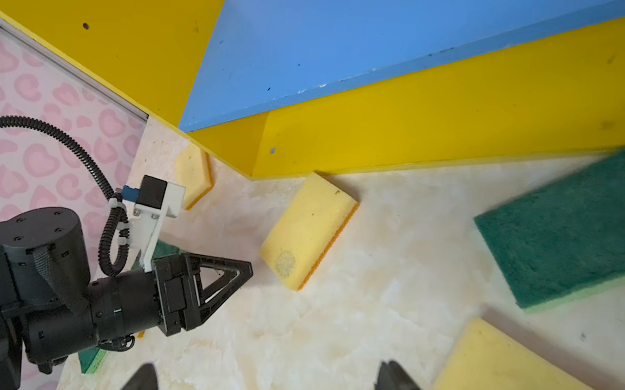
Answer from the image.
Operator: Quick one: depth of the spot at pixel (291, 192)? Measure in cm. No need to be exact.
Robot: 45 cm.
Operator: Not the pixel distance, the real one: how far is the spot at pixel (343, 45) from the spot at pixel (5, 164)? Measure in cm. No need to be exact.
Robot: 77 cm.
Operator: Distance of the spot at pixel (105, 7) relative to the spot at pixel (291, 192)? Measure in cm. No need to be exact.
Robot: 29 cm.
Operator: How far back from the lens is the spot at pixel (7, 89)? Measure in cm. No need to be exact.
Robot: 66 cm.
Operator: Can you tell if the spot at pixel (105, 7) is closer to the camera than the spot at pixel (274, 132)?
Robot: Yes.
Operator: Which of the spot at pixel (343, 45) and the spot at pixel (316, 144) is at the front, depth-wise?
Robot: The spot at pixel (343, 45).
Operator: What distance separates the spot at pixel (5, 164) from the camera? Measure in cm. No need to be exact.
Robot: 64 cm.
